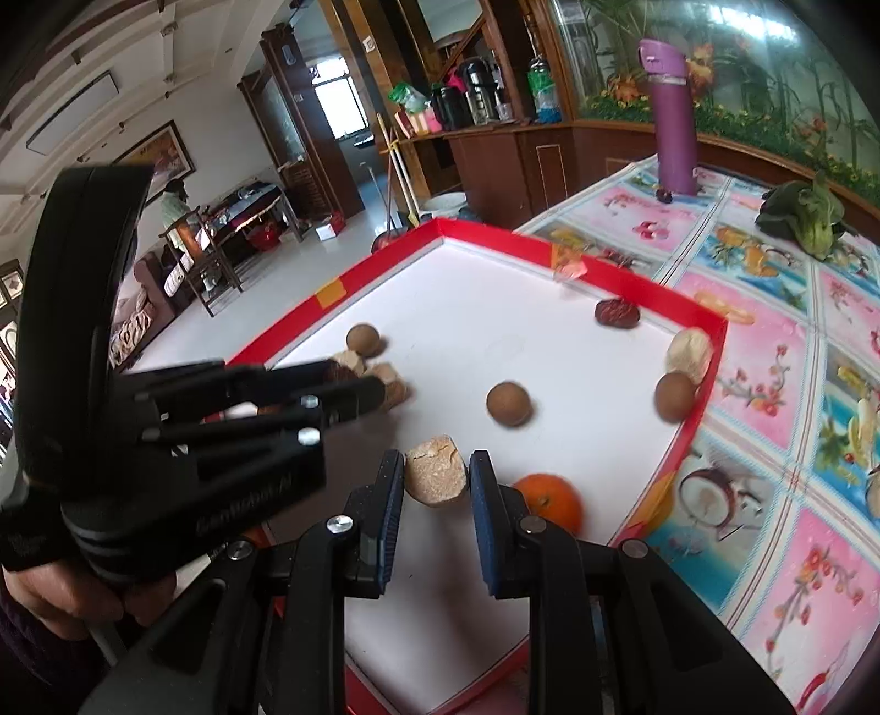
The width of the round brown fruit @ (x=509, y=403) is 22 millimetres.
